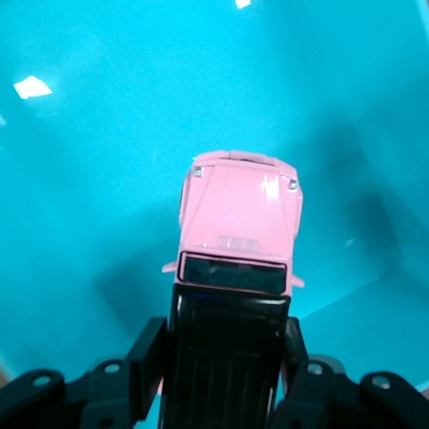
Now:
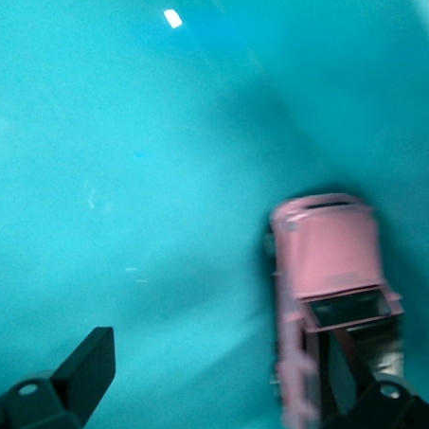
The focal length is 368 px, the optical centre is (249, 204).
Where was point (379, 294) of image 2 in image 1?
moved
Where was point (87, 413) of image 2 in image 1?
on the gripper
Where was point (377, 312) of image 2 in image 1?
moved
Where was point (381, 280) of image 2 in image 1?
moved
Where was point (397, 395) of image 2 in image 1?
on the gripper
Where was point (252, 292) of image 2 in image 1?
hidden
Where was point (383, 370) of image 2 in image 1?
moved
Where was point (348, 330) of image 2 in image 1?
on the gripper
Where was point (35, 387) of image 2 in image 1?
on the gripper
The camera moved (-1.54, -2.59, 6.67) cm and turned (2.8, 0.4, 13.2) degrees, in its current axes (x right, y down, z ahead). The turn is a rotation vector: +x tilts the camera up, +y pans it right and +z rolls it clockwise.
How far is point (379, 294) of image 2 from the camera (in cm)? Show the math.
In image 1: it moved, so can't triangulate
Estimated depth ≈ 15.5 cm
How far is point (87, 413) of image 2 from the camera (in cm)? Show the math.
In image 1: it moves with the camera, so can't triangulate
Estimated depth ≈ 12.6 cm
